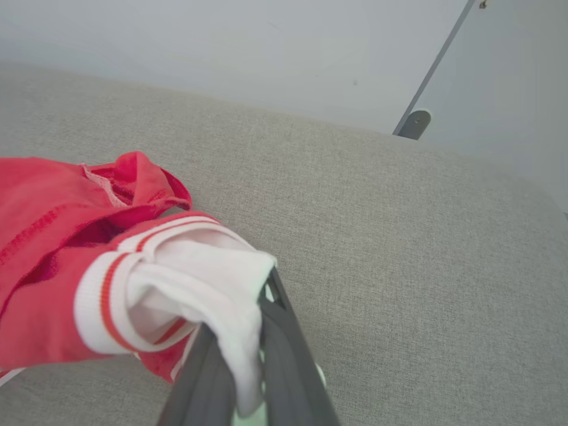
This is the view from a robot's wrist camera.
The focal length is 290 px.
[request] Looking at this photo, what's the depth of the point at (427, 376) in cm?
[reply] ~21.7 cm
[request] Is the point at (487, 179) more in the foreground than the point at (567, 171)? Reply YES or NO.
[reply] YES
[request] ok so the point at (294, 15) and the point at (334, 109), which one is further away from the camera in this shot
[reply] the point at (334, 109)
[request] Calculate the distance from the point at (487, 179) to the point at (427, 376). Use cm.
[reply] ~25.1 cm
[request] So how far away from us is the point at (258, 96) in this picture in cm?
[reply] ~53.9 cm
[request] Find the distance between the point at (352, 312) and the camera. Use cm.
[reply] ~22.8 cm
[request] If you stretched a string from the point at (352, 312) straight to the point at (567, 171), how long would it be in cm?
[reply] ~73.0 cm
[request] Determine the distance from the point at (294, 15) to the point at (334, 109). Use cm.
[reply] ~17.3 cm
